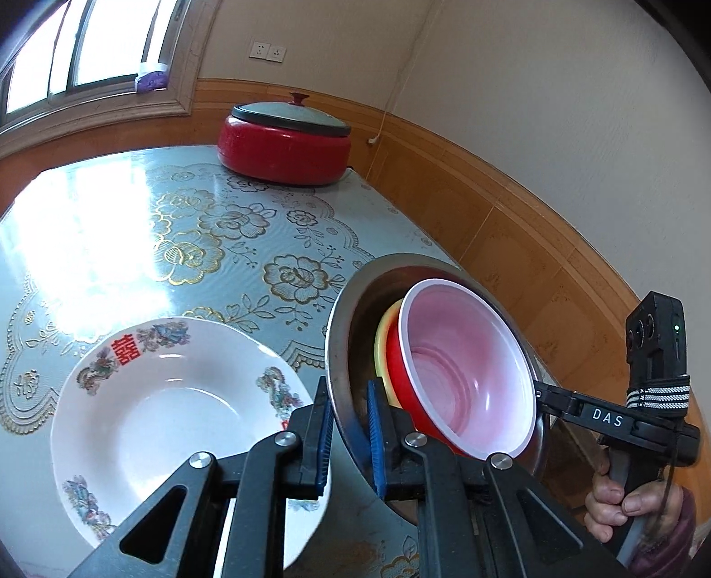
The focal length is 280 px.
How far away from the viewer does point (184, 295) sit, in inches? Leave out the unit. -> 10.7
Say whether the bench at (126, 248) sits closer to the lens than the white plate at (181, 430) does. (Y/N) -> N
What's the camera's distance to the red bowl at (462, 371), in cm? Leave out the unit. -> 18.4
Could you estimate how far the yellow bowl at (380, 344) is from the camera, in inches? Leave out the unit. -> 5.2
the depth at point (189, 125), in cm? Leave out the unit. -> 98.2
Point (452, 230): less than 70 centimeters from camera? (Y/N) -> N
